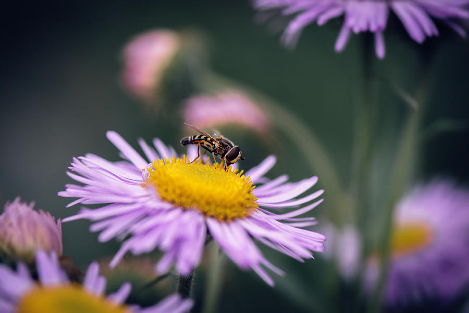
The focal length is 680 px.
Question: Report the depth value at the yellow flower center at (203, 188). Use meters.
Answer: It's about 0.084 m away.

Question: Determine the length of the yellow flower center at (203, 188). Use meters.
Answer: Roughly 0.014 m at its longest.

Question: How far off is the insect from whoever took this picture (meters)?
Answer: About 0.106 m from the camera.

Question: Distance between the insect at (214, 146) and the flower bud at (148, 61) please
Use meters.
Answer: Approximately 0.045 m.

